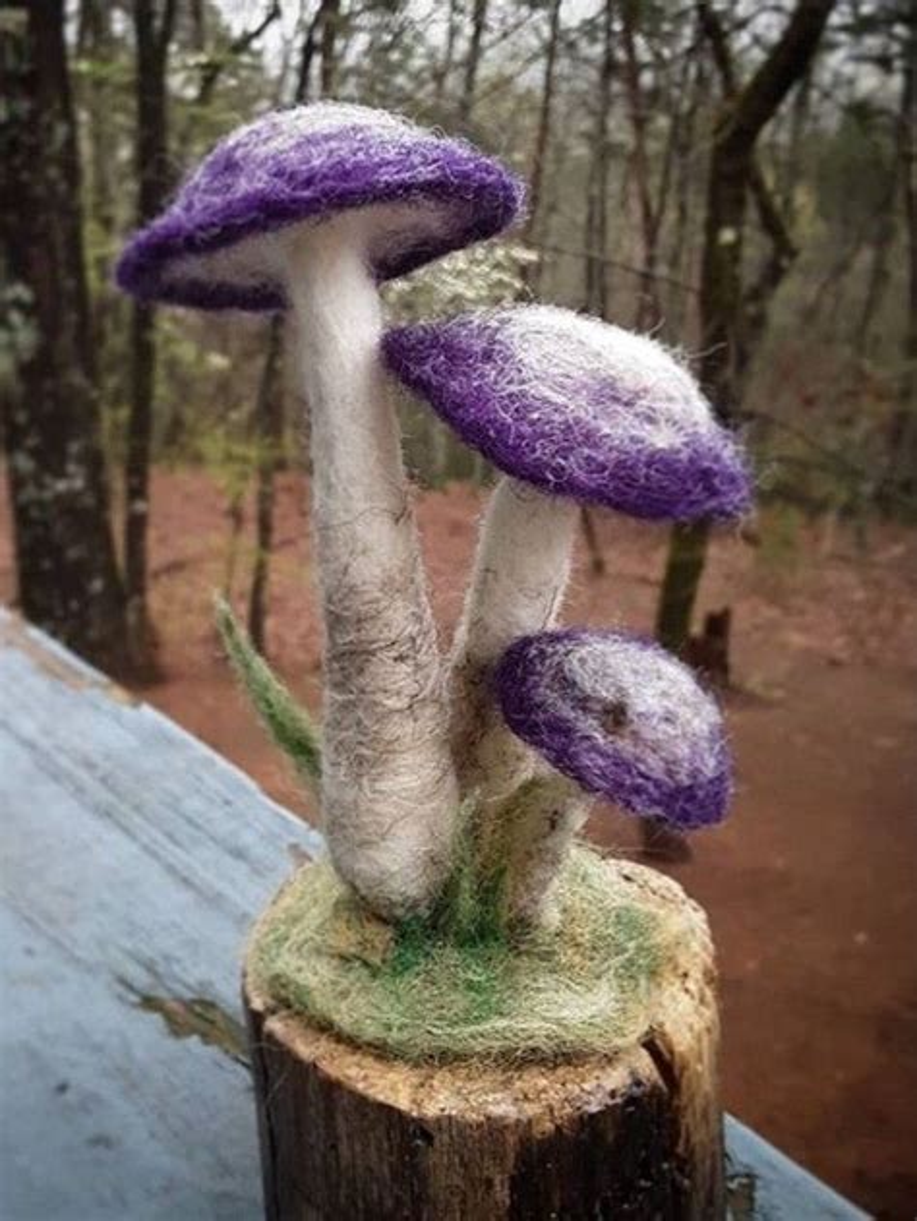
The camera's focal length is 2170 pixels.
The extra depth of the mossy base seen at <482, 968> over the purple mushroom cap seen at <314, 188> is 4.1 centimeters.
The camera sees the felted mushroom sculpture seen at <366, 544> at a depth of 27.9 centimeters.
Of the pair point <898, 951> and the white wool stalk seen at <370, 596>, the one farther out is point <898, 951>.
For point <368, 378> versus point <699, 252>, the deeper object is point <699, 252>.
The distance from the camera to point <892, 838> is 36.6 centimeters.
